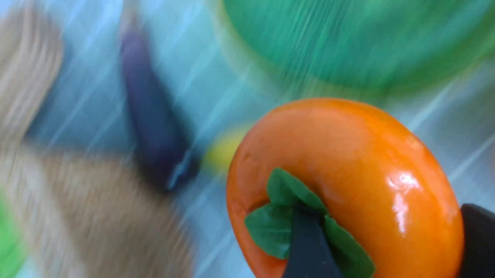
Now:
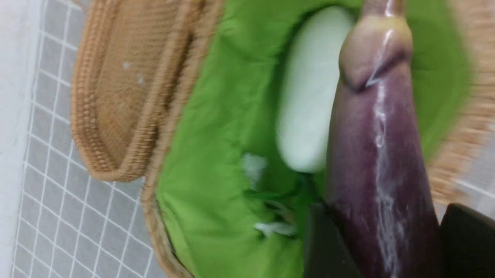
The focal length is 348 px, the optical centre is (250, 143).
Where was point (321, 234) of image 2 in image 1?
on the gripper
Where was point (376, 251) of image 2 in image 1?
moved
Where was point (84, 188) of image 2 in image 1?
out of view
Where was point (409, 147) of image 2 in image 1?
moved
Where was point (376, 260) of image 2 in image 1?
moved
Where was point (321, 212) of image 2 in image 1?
on the gripper
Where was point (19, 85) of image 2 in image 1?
out of view
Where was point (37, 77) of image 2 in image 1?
out of view
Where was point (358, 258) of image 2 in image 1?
on the gripper
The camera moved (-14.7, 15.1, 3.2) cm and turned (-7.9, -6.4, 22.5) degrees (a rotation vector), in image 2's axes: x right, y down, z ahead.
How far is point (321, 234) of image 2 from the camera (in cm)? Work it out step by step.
In image 1: it moves with the camera, so can't triangulate
Depth by eye ≈ 9.6 cm
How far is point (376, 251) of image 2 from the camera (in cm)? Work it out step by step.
In image 1: it moved, so can't triangulate
Depth by eye ≈ 9.6 cm
